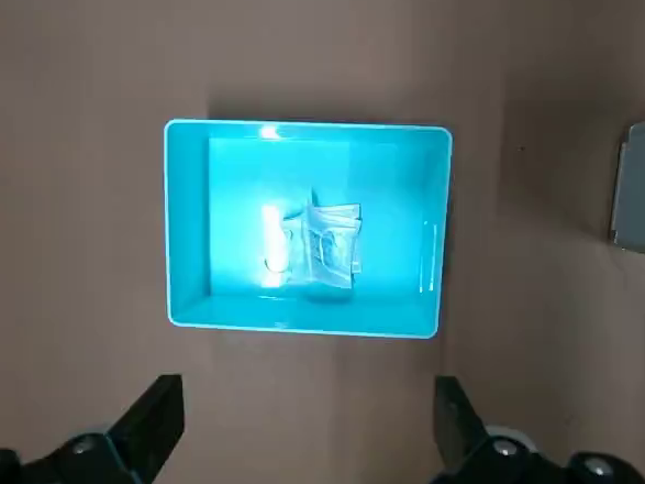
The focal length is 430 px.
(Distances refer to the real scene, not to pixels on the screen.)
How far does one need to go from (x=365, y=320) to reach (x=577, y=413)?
35.1 cm

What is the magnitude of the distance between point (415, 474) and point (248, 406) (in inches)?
10.59

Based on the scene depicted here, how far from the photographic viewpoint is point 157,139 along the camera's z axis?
22.87 inches

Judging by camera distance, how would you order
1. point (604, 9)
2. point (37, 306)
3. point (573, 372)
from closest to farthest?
point (604, 9)
point (573, 372)
point (37, 306)

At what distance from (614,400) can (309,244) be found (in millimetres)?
488

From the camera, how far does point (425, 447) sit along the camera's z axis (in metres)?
0.619

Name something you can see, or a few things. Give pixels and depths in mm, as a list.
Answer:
- smaller used mask (330, 245): 578 mm

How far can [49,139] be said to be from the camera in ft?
1.938

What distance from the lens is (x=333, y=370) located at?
0.612 metres

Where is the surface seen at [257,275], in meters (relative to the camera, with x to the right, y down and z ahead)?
(-0.090, 0.047, 0.601)

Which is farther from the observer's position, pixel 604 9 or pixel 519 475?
pixel 604 9

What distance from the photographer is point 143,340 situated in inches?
24.57

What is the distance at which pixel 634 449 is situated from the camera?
0.598 metres

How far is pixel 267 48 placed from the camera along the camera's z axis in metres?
0.555

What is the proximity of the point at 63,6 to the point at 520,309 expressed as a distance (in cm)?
73.3

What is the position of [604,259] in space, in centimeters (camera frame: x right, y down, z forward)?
(38.3, 2.3, 56.3)

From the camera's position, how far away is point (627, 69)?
0.528 m

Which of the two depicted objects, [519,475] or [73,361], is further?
[73,361]
